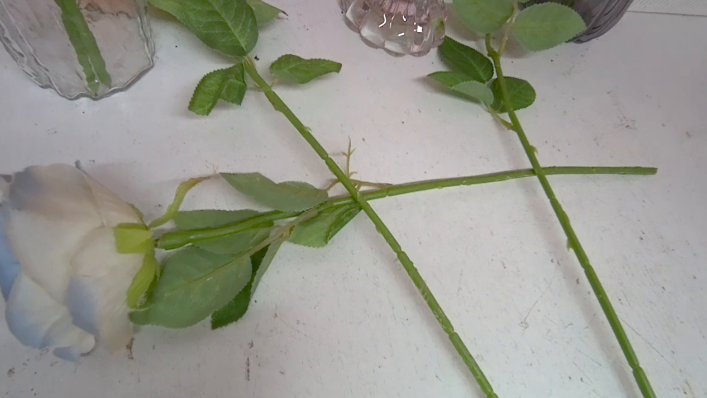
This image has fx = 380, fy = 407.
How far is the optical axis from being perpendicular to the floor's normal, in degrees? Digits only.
56
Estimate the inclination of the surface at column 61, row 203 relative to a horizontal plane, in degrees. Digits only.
27
